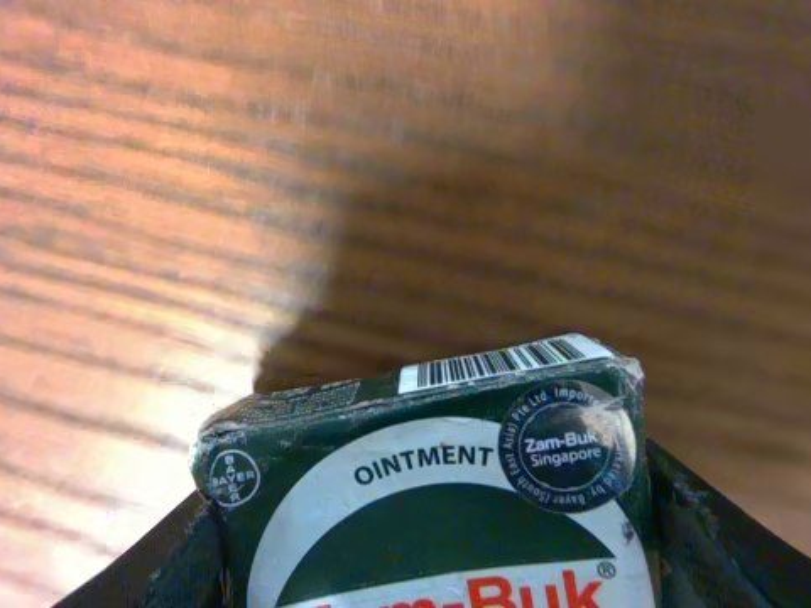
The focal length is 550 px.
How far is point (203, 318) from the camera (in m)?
0.099
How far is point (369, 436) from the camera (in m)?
0.069
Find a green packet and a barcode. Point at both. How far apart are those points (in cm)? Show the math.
Green packet: at (433, 487), depth ≈ 6.9 cm
Barcode: at (504, 365), depth ≈ 7.6 cm
Offset across the image ≈ 1.8 cm
Depth offset = 7.6 - 6.9 = 0.7 cm
Distance = sqrt(offset across the image^2 + depth offset^2) = sqrt(1.8^2 + 0.7^2) = 1.9 cm
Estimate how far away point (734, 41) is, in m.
0.087
